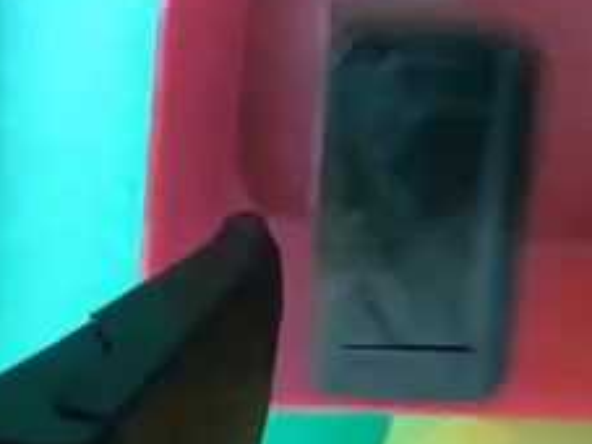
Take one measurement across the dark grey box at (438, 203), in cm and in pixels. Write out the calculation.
True span ~ 3.1 cm
Endpoints: (319, 194), (524, 211)
Span in pixels = sqrt((524 - 319)**2 + (211 - 194)**2) = 206 px
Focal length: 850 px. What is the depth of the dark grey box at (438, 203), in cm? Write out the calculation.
Depth = focal length * true span / span in pixels = 850 * 3.1 / 206 = 12.8 cm
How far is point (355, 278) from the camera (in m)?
0.126
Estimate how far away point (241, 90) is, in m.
0.199
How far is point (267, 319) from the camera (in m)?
0.094
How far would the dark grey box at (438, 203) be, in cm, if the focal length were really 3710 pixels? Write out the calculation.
Depth = focal length * true span / span in pixels = 3710 * 3.1 / 206 = 55.8 cm
